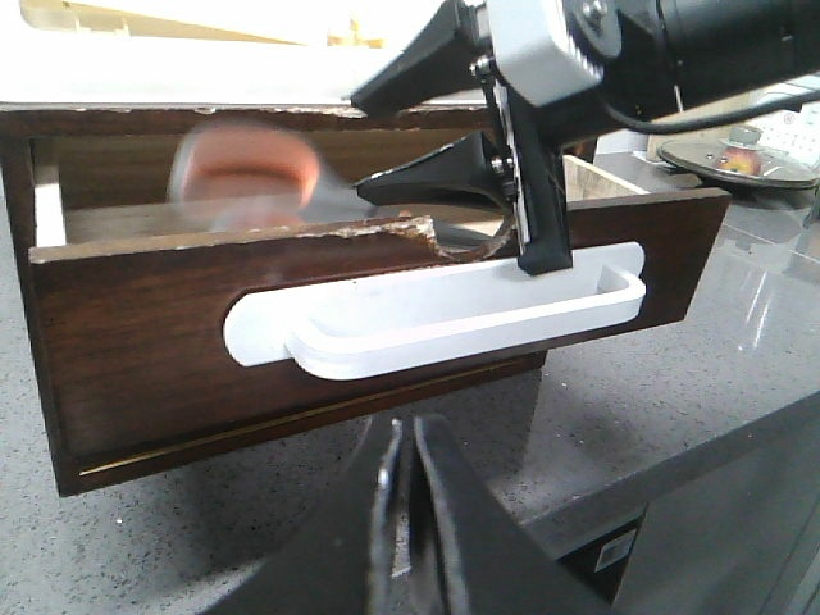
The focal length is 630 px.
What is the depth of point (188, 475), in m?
0.38
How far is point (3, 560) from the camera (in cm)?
31.7
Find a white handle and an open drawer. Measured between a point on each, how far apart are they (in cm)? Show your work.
White handle: at (449, 309), depth ≈ 25.9 cm
Open drawer: at (155, 333), depth ≈ 21.9 cm
Gap in the image plane ≈ 10.4 cm
Depth gap = 25.9 - 21.9 = 4.0 cm
Total distance = sqrt(gap in the image plane^2 + depth gap^2) = sqrt(10.4^2 + 4.0^2) = 11.1 cm
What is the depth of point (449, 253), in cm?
26.7
